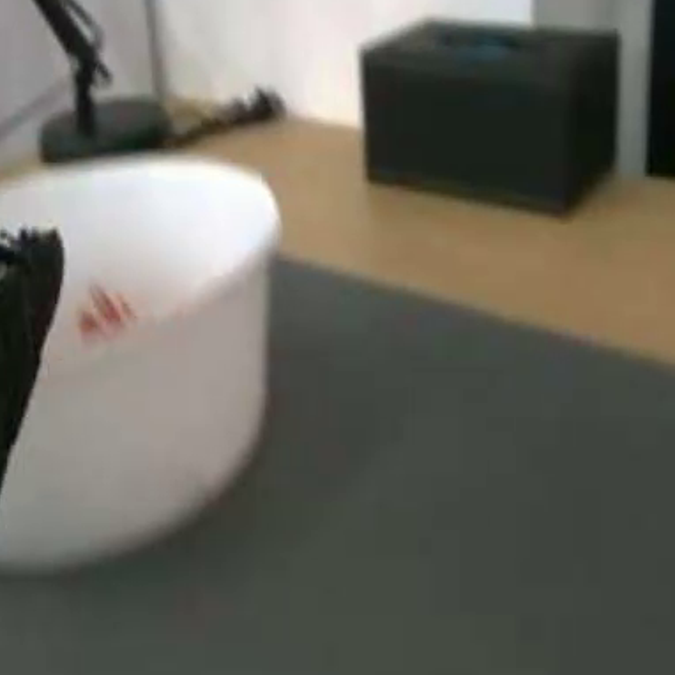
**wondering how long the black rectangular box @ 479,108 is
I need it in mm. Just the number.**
223

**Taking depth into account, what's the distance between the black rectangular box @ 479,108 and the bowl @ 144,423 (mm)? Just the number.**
424

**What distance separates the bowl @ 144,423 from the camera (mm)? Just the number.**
395

